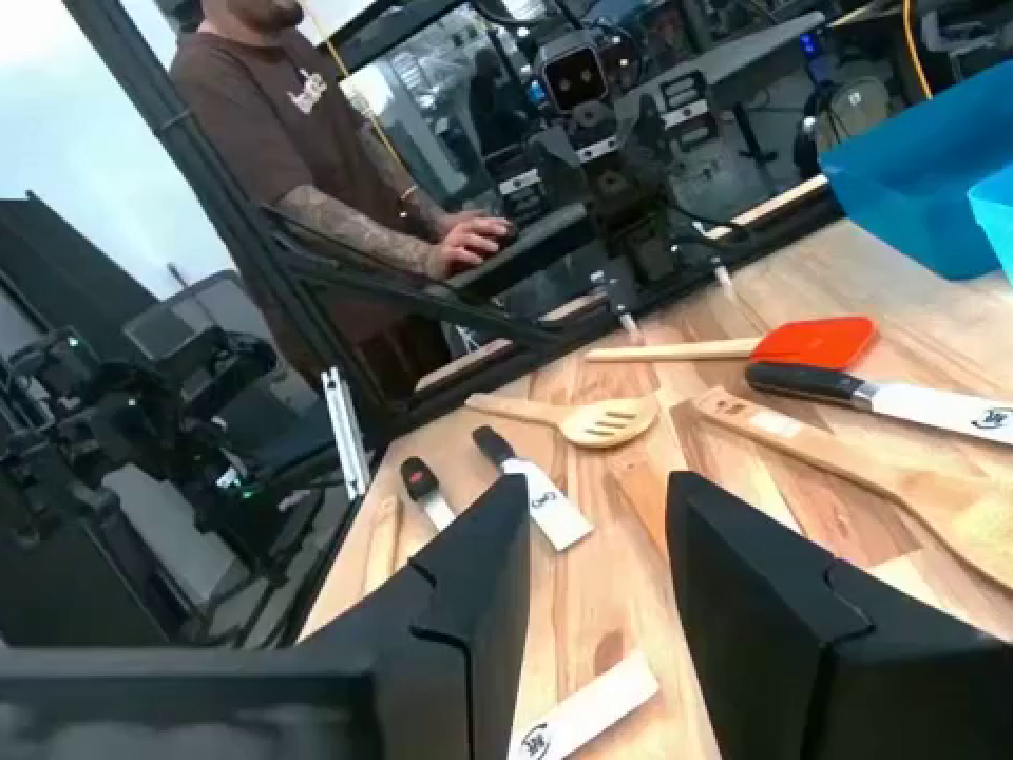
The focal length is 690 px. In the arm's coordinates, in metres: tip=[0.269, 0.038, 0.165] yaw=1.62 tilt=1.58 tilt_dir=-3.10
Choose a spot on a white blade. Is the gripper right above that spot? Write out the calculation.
White blade: pixel (1005, 419)
Spot straight below the gripper: below the picture
Offset right in the picture: about 0.154 m
Offset up in the picture: about 0.218 m
Picture right, in the arm's axes = (cos(yaw), sin(yaw)) = (cos(1.62), sin(1.62)) = (-0.049, 0.999)
Picture up, in the arm's axes = (-sin(yaw), cos(yaw)) = (-0.999, -0.049)
Move = offset right * picture right + offset up * picture up = 0.154 * (-0.049, 0.999) + 0.218 * (-0.999, -0.049) = (-0.225, 0.143) m
Target = tip + move = (0.269, 0.038) + (-0.225, 0.143) = (0.044, 0.181) m
Length of the move = sqrt((-0.225)^2 + 0.143^2) = 0.267 m
Lined up (within 0.02 m)? 0.267 >= 0.02, so no
